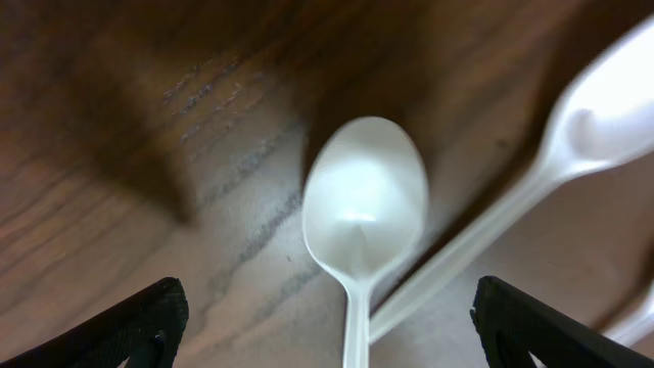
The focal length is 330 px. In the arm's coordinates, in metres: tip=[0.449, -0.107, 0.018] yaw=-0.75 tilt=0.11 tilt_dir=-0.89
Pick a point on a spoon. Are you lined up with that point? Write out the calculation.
Spoon: at (364, 208)
Where the gripper would land: (317, 257)
Error right in the image ≈ 0.015 m
Error up in the image ≈ 0.017 m
Image right, in the arm's axes = (cos(yaw), sin(yaw)) = (cos(-0.75), sin(-0.75)) = (0.732, -0.682)
Image up, in the arm's axes = (-sin(yaw), cos(yaw)) = (0.682, 0.732)
Move = error right * image right + error up * image up = 0.015 * (0.732, -0.682) + 0.017 * (0.682, 0.732) = (0.023, 0.002) m
New position = tip + move = (0.449, -0.107) + (0.023, 0.002) = (0.472, -0.105) m
Length of the move = sqrt(0.023^2 + 0.002^2) = 0.023 m
Lined up (within 0.02 m)? 0.023 >= 0.02, so no
